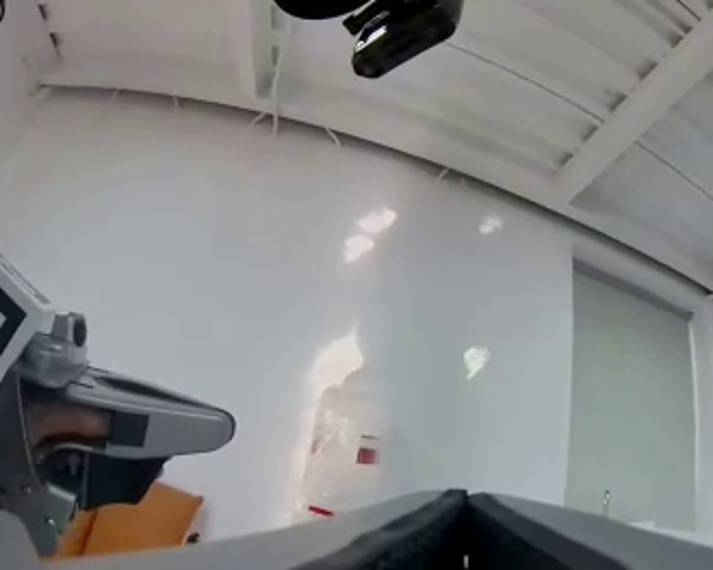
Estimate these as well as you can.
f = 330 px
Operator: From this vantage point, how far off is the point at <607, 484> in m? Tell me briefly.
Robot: That's 1.35 metres.
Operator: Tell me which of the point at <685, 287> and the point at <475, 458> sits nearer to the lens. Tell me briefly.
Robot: The point at <475, 458> is nearer.
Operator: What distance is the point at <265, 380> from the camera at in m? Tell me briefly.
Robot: Around 1.43 metres.
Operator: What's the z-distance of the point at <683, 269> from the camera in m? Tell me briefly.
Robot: I'd estimate 1.72 metres.
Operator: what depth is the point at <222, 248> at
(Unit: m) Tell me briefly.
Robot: Close to 1.67 metres.
